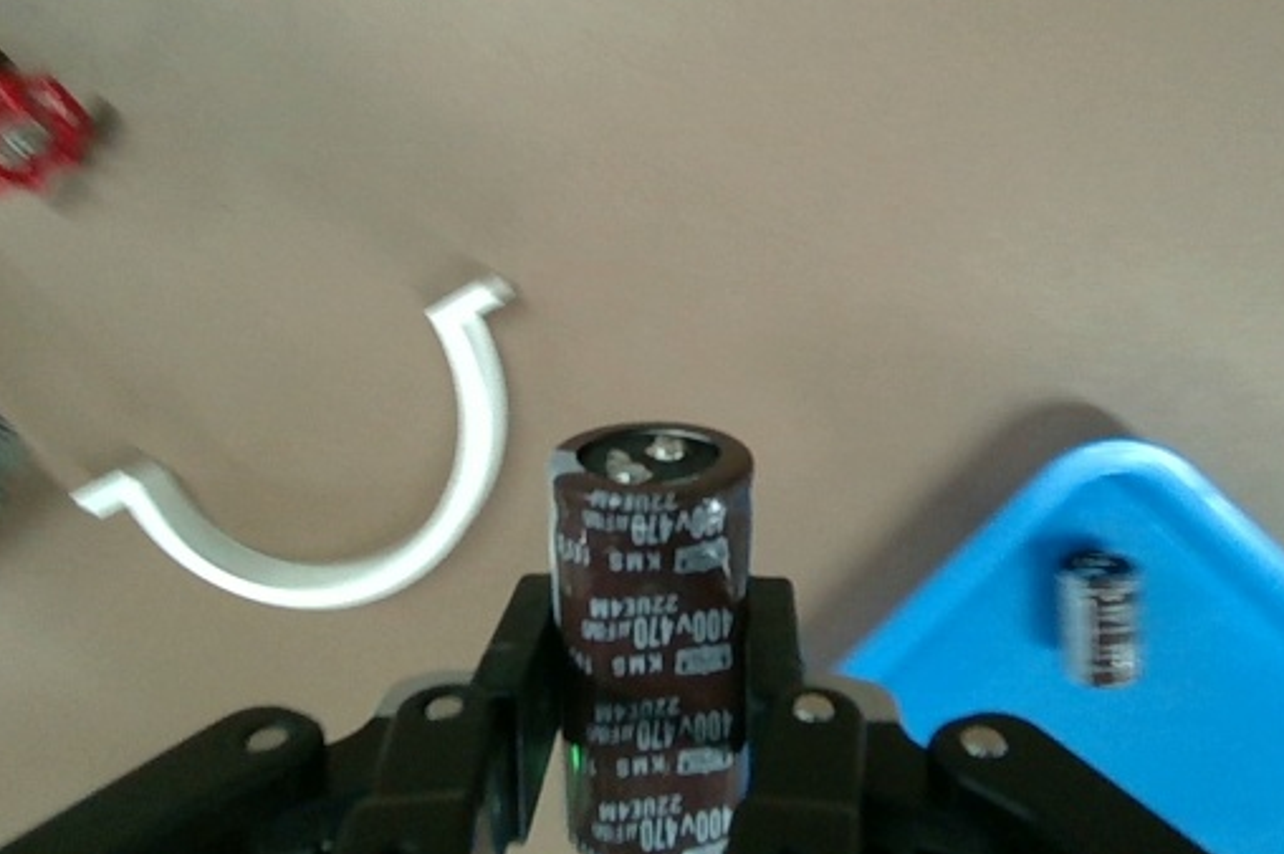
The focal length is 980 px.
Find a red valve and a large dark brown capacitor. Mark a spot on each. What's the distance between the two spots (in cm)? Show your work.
Red valve: pixel (3, 135), depth ~ 36.6 cm
Large dark brown capacitor: pixel (653, 617), depth ~ 13.0 cm
Offset across the image ~ 27.9 cm
Depth offset = 36.6 - 13.0 = 23.6 cm
Distance = sqrt(offset across the image**2 + depth offset**2) = sqrt(27.9**2 + 23.6**2) = 36.5 cm
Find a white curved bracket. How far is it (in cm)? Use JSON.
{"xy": [425, 549], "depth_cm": 39.4}
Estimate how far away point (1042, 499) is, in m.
0.368
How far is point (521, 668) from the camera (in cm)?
13.0
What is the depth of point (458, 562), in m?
0.420
